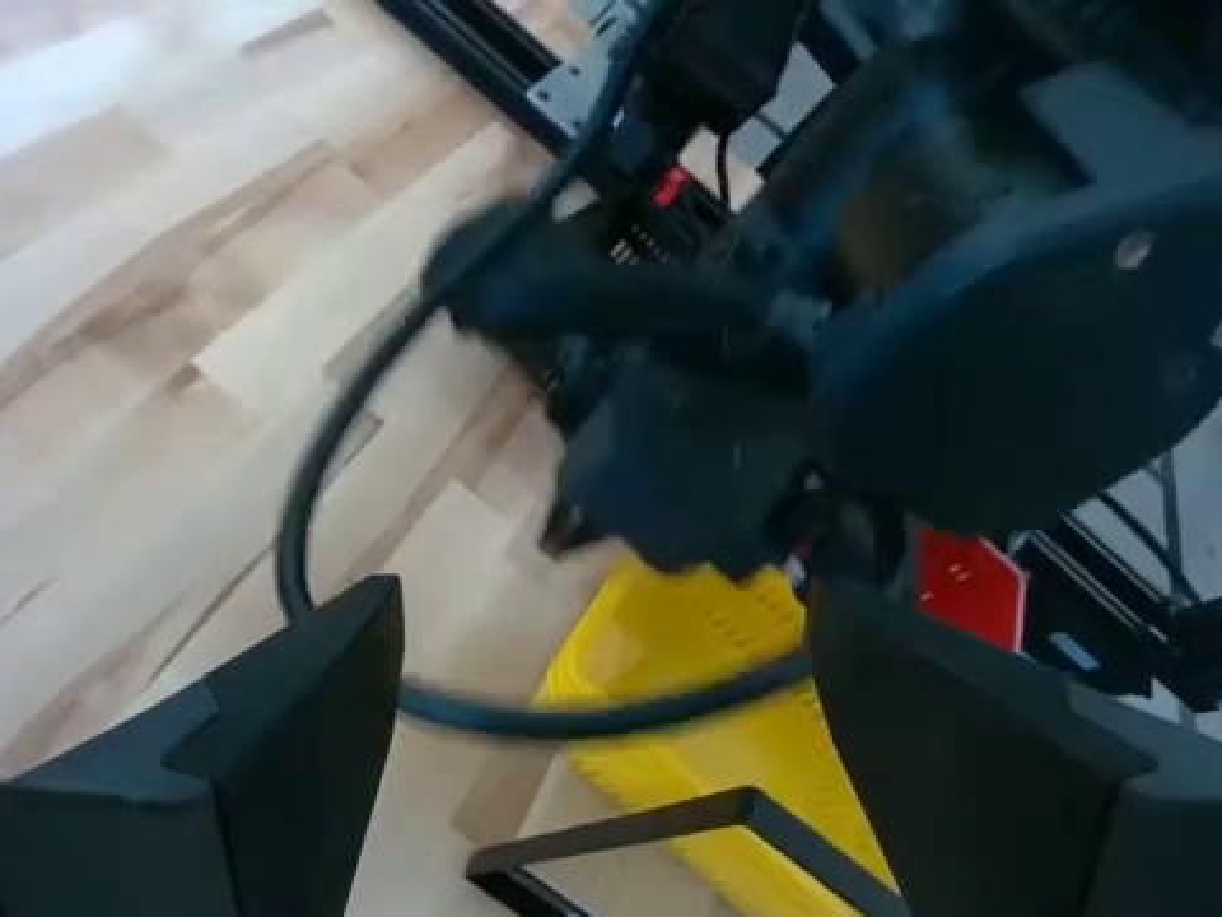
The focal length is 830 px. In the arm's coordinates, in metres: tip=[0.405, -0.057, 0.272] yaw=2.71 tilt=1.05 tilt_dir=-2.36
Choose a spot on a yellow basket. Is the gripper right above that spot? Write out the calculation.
Yellow basket: at (670, 632)
Spot straight below the gripper: (187, 867)
Offset right in the picture ≈ 0.186 m
Offset up in the picture ≈ 0.110 m
Picture right, in the arm's axes = (cos(yaw), sin(yaw)) = (cos(2.71), sin(2.71)) = (-0.908, 0.418)
Picture up, in the arm's axes = (-sin(yaw), cos(yaw)) = (-0.418, -0.908)
Move = offset right × picture right + offset up × picture up = 0.186 × (-0.908, 0.418) + 0.110 × (-0.418, -0.908) = (-0.215, -0.022) m
Goal = tip + move = (0.405, -0.057) + (-0.215, -0.022) = (0.190, -0.079) m
Distance to move = √((-0.215)² + (-0.022)²) = 0.216 m
Lined up (within 0.02 m)? 0.216 ≥ 0.02, so no
